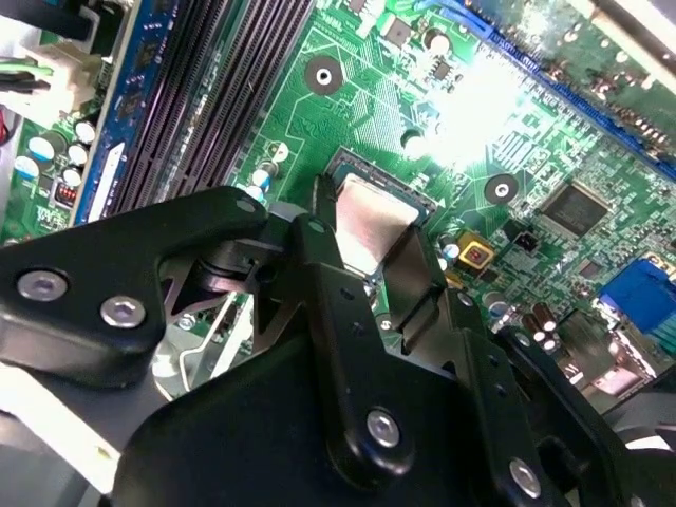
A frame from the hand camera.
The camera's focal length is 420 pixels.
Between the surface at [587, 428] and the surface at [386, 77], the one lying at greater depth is the surface at [386, 77].
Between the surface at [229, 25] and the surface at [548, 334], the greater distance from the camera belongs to the surface at [548, 334].
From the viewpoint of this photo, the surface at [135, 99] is 119 mm away.
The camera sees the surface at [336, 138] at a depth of 143 mm.
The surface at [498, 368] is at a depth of 95 mm.
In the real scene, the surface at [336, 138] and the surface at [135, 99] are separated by 63 mm, point to point.
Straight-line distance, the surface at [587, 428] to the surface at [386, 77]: 112 mm.
